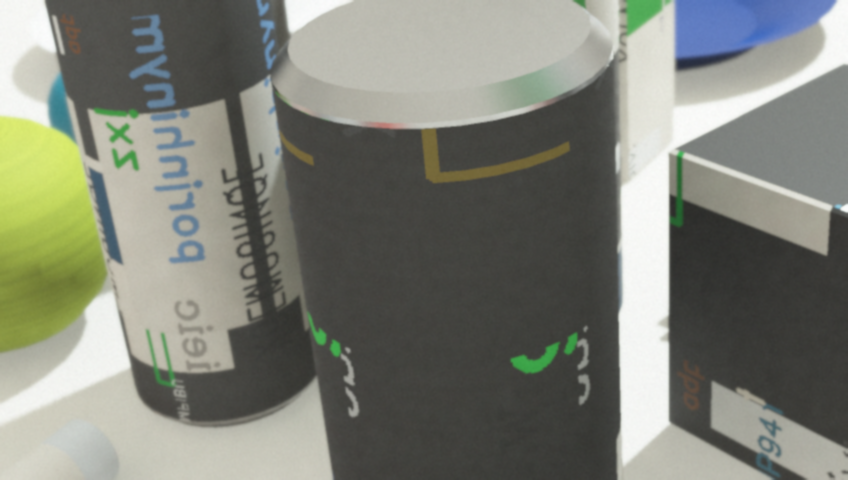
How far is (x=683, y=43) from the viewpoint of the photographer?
1.822 ft

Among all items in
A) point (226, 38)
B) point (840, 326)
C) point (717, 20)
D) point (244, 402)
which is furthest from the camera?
point (717, 20)

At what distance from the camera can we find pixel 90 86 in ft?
1.016

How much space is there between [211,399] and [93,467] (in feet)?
0.117

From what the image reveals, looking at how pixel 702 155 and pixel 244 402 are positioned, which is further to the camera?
pixel 244 402

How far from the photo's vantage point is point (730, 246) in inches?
11.80

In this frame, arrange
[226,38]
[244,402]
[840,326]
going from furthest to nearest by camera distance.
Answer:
[244,402]
[226,38]
[840,326]

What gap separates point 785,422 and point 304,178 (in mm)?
131

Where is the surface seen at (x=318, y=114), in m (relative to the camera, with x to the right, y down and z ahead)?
(-0.019, -0.022, 0.238)

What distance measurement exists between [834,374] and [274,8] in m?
0.219

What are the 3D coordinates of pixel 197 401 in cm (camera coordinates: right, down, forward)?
(-5.9, 4.2, 34.8)

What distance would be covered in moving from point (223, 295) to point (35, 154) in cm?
8.1

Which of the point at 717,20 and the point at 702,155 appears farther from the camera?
the point at 717,20

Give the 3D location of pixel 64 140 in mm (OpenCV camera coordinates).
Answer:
(-105, -29, 391)

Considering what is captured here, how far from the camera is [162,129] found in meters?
0.310

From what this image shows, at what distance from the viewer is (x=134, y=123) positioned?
0.310 m

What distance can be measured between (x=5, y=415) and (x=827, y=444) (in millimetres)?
218

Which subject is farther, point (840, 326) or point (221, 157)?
point (221, 157)

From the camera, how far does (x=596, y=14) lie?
12.91 inches

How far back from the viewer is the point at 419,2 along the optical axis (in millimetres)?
272

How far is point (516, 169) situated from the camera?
0.236 metres

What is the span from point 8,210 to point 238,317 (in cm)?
7.6

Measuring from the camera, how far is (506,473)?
0.267 meters
